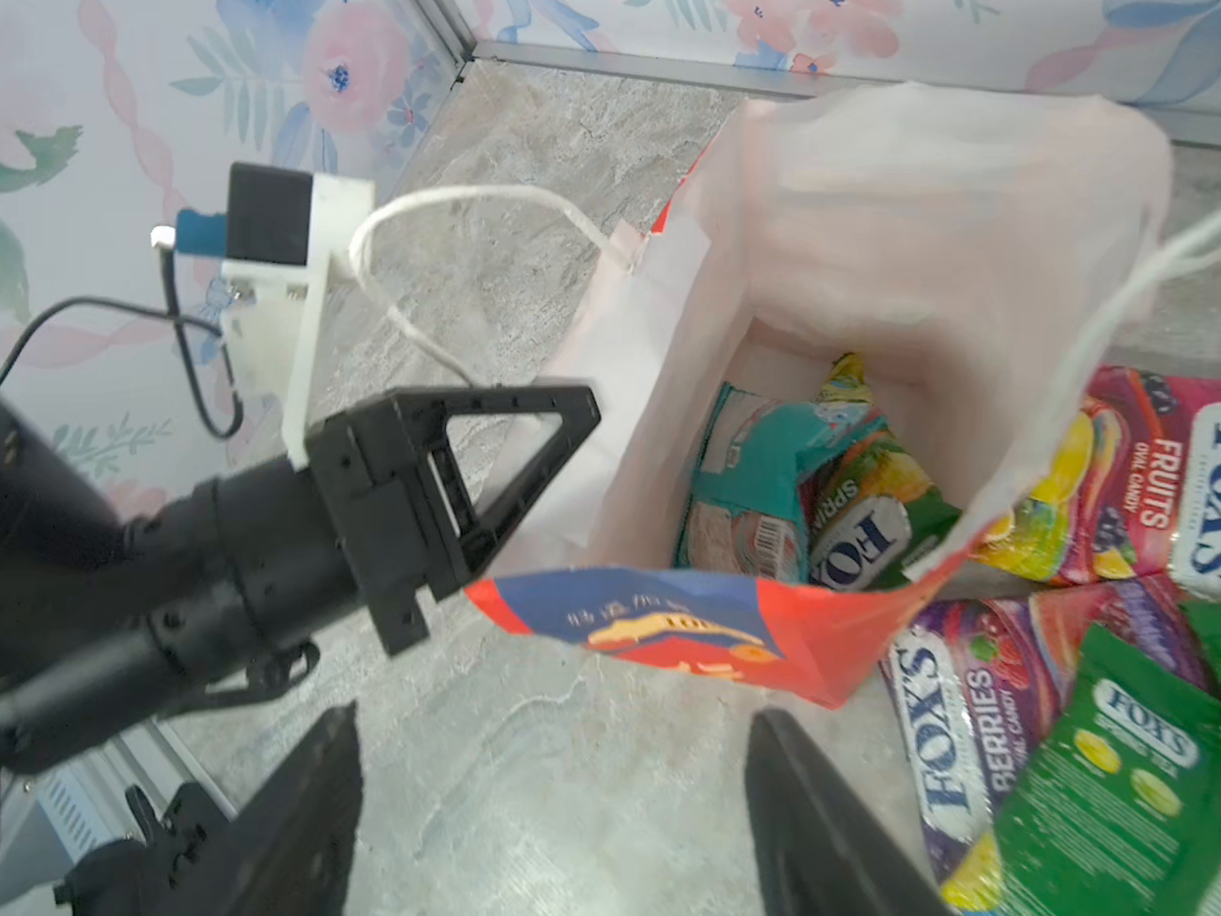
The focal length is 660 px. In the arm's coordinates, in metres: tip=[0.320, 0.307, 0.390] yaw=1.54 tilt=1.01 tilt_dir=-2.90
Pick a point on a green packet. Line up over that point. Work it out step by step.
Green packet: at (1132, 854)
Spot straight below the gripper: (791, 738)
Gap right in the image: about 0.143 m
Gap up in the image: about -0.045 m
Image right, in the arm's axes = (cos(yaw), sin(yaw)) = (cos(1.54), sin(1.54)) = (0.031, 1.000)
Image up, in the arm's axes = (-sin(yaw), cos(yaw)) = (-1.000, 0.031)
Move = gap right * image right + gap up * image up = 0.143 * (0.031, 1.000) + (-0.045) * (-1.000, 0.031) = (0.049, 0.142) m
Goal = tip + move = (0.320, 0.307) + (0.049, 0.142) = (0.369, 0.449) m
Distance to move = sqrt(0.049^2 + 0.142^2) = 0.150 m
Lined up already (within 0.02 m)? 0.150 >= 0.02, so no
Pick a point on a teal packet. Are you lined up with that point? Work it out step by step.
Teal packet: at (771, 443)
Spot straight below the gripper: (791, 738)
Gap right in the image: about 0.023 m (measured in the arm's xy plane; from this camera angle, the point appears left of the landing spot)
Gap up in the image: about 0.132 m
Image right, in the arm's axes = (cos(yaw), sin(yaw)) = (cos(1.54), sin(1.54)) = (0.031, 1.000)
Image up, in the arm's axes = (-sin(yaw), cos(yaw)) = (-1.000, 0.031)
Move = gap right * image right + gap up * image up = 0.023 * (0.031, 1.000) + 0.132 * (-1.000, 0.031) = (-0.131, 0.027) m
Goal = tip + move = (0.320, 0.307) + (-0.131, 0.027) = (0.189, 0.334) m
Distance to move = sqrt((-0.131)^2 + 0.027^2) = 0.134 m
Lined up (within 0.02 m)? 0.134 >= 0.02, so no
